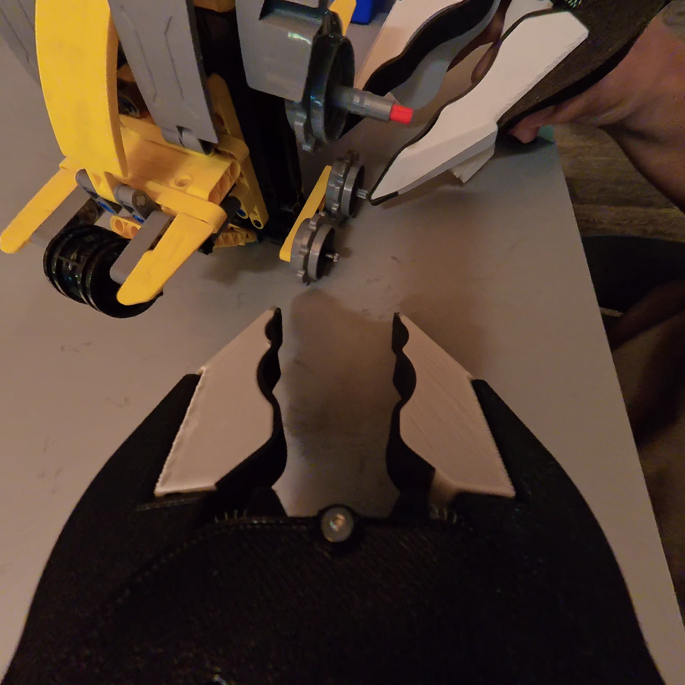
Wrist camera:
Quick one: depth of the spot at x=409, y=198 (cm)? Depth: 20.3 centimeters.
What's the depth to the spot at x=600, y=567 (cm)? Maybe 5.0 centimeters.
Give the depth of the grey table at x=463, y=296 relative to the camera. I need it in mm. 179 millimeters or so.
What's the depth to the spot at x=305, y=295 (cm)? Maybe 17.6 centimeters.
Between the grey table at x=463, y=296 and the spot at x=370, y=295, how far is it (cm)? approx 5.8 centimeters
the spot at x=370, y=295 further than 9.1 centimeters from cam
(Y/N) Y.
